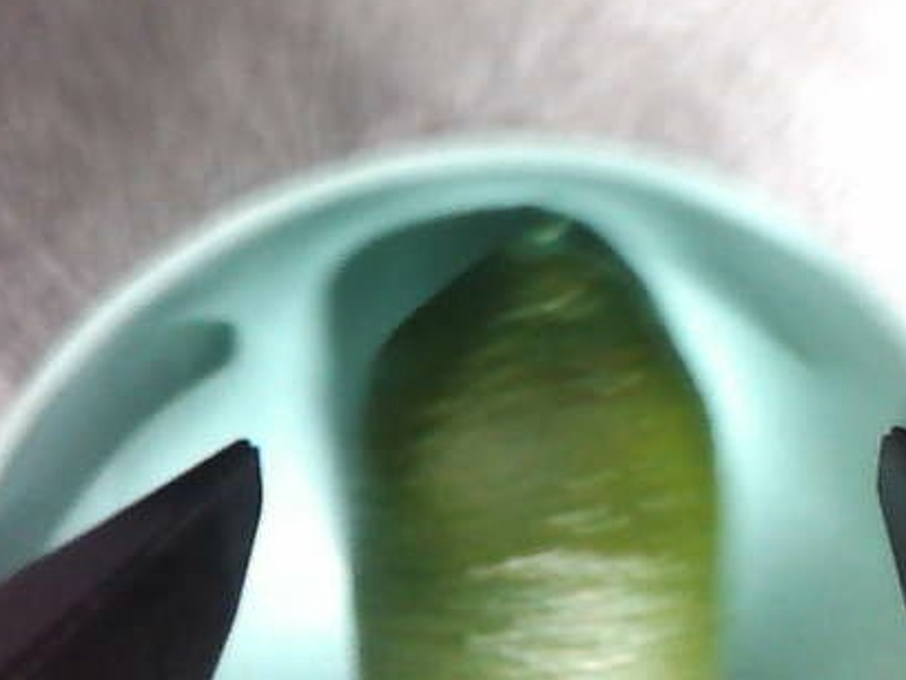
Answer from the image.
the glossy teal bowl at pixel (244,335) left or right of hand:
left
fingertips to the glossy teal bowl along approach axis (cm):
3.4
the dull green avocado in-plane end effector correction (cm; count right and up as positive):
-0.6, -1.0
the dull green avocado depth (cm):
12.7
